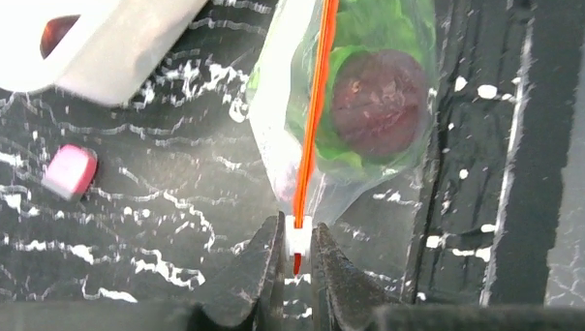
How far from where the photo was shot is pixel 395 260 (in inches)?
16.17

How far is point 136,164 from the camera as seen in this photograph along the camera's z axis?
47.2cm

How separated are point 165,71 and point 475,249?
1.262 ft

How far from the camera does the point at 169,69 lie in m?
0.485

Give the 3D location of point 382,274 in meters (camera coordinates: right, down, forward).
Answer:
(0.089, 0.108, 0.410)

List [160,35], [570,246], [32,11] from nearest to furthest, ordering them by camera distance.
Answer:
[570,246], [160,35], [32,11]

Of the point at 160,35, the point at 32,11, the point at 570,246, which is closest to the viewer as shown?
the point at 570,246

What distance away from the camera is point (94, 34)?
0.346 m

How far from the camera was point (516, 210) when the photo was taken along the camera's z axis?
1.311ft

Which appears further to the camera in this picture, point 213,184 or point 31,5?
point 31,5

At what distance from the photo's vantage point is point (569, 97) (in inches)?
16.14

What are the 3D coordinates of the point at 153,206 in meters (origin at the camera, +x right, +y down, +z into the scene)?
(-0.151, 0.045, 0.460)

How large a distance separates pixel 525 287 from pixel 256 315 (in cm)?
40.1

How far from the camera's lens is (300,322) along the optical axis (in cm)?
41.3

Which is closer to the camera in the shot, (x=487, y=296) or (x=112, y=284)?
(x=487, y=296)

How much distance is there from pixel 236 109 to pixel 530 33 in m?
0.318

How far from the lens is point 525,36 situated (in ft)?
1.403

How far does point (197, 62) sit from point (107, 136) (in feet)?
0.435

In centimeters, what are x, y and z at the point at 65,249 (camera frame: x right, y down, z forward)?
(-25.3, 9.4, 46.8)

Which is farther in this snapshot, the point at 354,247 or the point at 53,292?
the point at 53,292

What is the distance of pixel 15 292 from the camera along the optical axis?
46.9cm

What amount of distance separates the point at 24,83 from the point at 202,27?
0.677 feet

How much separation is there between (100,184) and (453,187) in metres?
0.383
